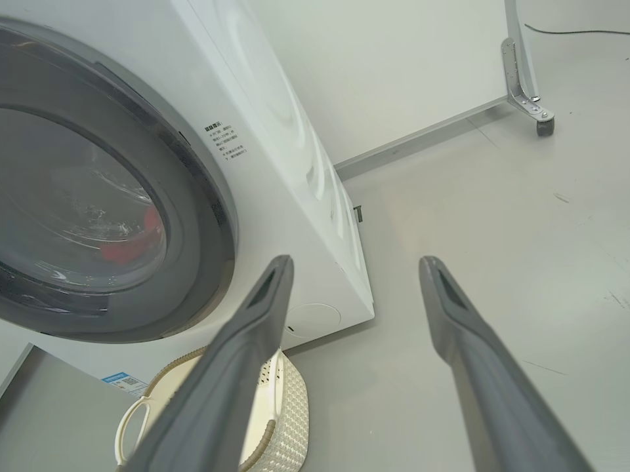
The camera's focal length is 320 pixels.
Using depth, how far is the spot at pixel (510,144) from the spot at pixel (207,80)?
0.835 meters.
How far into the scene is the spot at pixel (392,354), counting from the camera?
0.568 meters.
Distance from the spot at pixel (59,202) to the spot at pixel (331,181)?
0.504 meters.
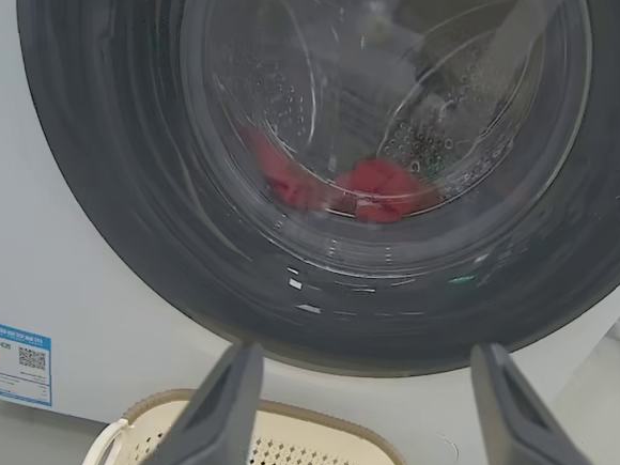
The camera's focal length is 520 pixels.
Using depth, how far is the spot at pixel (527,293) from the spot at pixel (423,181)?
0.142 meters.
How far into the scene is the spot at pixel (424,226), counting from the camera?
0.474 meters.
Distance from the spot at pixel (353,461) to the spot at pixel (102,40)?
0.424 meters.
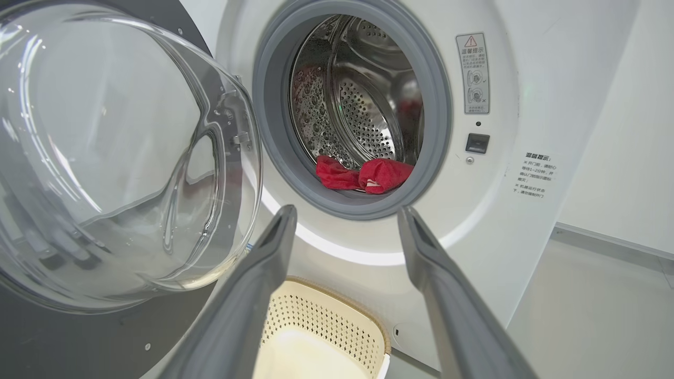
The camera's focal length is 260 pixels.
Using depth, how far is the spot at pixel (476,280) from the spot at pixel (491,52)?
0.268 meters.
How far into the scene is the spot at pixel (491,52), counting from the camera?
0.237 meters.
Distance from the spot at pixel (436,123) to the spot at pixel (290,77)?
0.291 meters.
